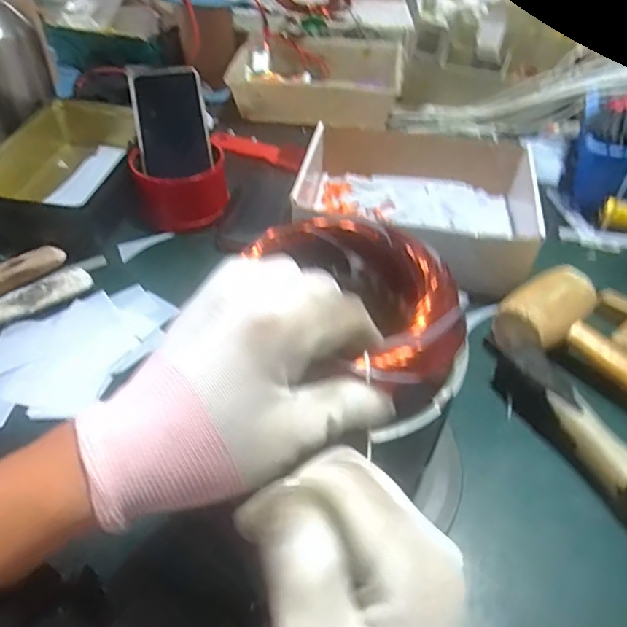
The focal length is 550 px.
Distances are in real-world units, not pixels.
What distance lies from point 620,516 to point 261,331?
1.085 ft

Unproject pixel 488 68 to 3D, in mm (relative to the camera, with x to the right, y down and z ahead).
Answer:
(253, -353, 795)

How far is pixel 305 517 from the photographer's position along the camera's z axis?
0.598 ft

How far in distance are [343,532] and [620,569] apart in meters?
0.302

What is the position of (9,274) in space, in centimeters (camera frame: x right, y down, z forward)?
(-29.9, -3.8, 54.1)

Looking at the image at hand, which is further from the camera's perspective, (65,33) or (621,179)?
(65,33)

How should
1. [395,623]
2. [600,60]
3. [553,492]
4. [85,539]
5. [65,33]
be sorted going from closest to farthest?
[395,623]
[85,539]
[553,492]
[600,60]
[65,33]

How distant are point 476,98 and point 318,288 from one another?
671mm

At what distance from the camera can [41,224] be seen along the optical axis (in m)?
0.585

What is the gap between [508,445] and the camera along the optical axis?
1.458ft

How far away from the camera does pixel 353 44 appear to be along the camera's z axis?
89.4 centimetres

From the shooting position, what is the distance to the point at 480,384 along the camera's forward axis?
48.3 cm

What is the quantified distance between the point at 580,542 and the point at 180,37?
0.861 meters

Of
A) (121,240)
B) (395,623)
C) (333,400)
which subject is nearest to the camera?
(395,623)

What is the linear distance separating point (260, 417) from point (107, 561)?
0.216 metres

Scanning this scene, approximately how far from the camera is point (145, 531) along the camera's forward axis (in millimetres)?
381

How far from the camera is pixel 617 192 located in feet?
2.076

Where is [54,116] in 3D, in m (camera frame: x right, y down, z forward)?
(-0.331, -0.252, 0.703)

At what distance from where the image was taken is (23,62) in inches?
26.56

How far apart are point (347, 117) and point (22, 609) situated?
73.5 centimetres

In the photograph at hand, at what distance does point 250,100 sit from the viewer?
814 mm

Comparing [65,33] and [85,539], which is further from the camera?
[65,33]

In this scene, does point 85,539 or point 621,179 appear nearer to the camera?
point 85,539
